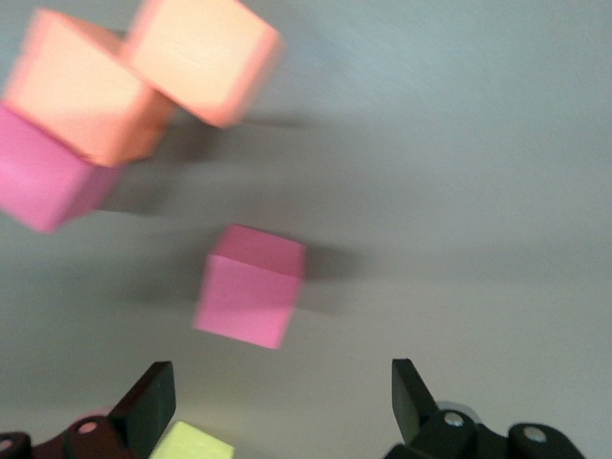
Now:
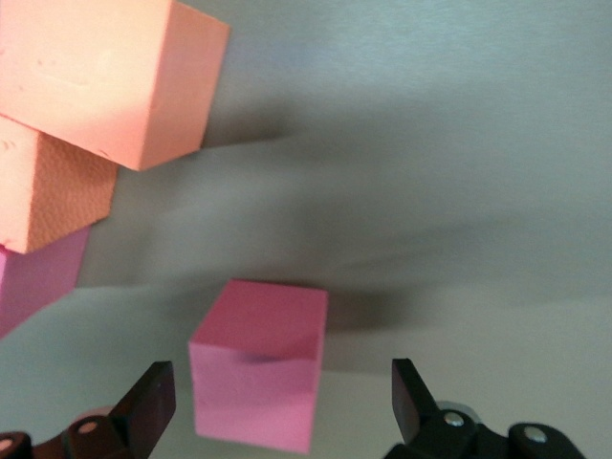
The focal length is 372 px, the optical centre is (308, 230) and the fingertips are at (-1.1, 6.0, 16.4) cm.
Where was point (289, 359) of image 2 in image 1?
[280, 274]
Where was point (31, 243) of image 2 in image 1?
[111, 160]
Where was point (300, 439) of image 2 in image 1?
[273, 339]
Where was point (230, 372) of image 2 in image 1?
[235, 279]
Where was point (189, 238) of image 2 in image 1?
[207, 187]
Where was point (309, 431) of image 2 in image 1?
[280, 334]
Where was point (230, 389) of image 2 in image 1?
[230, 293]
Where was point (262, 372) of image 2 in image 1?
[257, 283]
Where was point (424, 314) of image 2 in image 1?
[378, 270]
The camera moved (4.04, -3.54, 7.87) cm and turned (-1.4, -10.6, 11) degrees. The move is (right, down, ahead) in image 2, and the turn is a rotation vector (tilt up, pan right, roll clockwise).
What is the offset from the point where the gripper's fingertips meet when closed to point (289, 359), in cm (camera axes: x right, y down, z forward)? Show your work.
Match in image 1: (280, 274)
Lens distortion: small
With the camera's turn undone = (280, 274) rotated by (1.4, 10.6, -11) degrees = (357, 263)
Shift in y = 263 - 359 = -96 px
Pixels from centre = 263 - 230 = 33 px
Depth = (focal length × move down - pixels from centre × move ahead) / shift = (372 × (-3.54) - 33 × 7.87) / (-96) = (-1316.88 - 259.71) / (-96) = -1576.59 / (-96) = 16.4 cm
Right of the camera = (x - centre x) × depth / focal length = (289 - 308) × 16.4 / 372 = -0.8 cm
Down from the camera = (y - centre y) × depth / focal length = (359 - 230) × 16.4 / 372 = 5.7 cm
Offset = (right, down, depth) - fingertips = (-0.8, 5.7, 16.4) - (-1.1, 6.0, 16.4) = (0.3, -0.3, 0.0) cm
Between the fingers? yes
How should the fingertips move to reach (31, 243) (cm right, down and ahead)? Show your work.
Match in image 1: (111, 160)
Lens distortion: small
With the camera's turn undone = (111, 160) rotated by (1.4, 10.6, -11) degrees = (182, 186)
Shift in x = 182 - 31 = 151 px
Pixels from centre = 182 - 308 = -126 px
Depth = (focal length × move right - pixels from centre × move ahead) / shift = (372 × 4.04 - (-126) × 7.87) / 151 = (1502.88 - (-991.62)) / 151 = 2494.5 / 151 = 16.5 cm
Right of the camera ≈ -12.5 cm
Down from the camera ≈ 0.6 cm
Offset = (right, down, depth) - fingertips = (-12.5, 0.6, 16.5) - (-1.1, 6.0, 16.4) = (-11.4, -5.4, 0.1) cm
Between the fingers? no
